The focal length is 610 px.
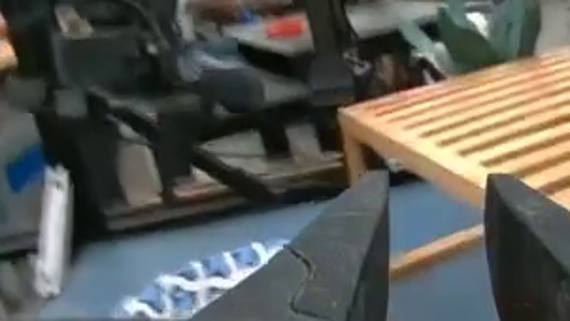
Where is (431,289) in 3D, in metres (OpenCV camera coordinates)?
(0.131, 0.115, 0.550)

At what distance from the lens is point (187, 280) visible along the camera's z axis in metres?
0.533

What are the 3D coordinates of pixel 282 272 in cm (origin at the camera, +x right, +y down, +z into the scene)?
(0.0, 1.3, 7.3)

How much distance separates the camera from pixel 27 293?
718mm

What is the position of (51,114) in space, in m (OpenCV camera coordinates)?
(-0.272, -0.057, 0.777)

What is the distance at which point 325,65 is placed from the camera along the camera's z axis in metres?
0.754

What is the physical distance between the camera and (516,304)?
0.085 meters

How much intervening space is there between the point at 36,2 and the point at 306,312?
2.408 ft

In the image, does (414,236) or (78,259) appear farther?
(78,259)

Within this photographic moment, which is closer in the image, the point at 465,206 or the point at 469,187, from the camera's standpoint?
the point at 469,187

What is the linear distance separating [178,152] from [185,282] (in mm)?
335

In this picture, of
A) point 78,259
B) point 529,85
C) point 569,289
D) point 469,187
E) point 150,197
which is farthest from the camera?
point 150,197

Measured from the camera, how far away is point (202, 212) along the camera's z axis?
0.834 m

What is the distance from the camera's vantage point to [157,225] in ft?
2.684

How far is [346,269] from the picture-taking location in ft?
0.237

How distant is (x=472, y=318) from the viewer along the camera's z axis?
0.499 m

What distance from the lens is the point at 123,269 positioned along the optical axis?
2.356ft

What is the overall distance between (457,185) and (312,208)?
1.392ft

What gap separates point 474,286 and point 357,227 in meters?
0.495

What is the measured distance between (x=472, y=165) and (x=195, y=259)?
41.9 cm

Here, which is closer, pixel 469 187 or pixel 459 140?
pixel 469 187

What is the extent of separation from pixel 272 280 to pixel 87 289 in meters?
0.656

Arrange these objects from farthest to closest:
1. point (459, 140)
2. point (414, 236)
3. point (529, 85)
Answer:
1. point (414, 236)
2. point (529, 85)
3. point (459, 140)
